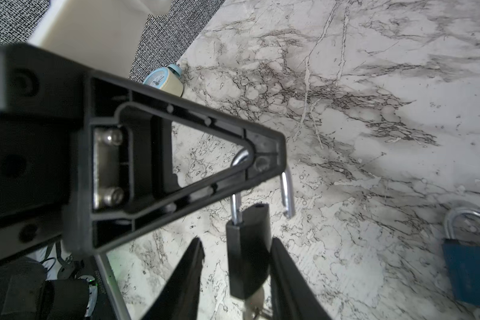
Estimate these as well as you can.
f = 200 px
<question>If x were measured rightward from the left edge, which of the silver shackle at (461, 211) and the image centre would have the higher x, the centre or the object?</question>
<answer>the object</answer>
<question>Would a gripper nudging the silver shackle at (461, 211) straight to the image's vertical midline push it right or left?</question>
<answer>left</answer>
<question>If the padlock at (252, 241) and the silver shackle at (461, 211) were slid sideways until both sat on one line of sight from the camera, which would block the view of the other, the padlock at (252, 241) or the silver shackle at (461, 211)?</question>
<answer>the padlock</answer>
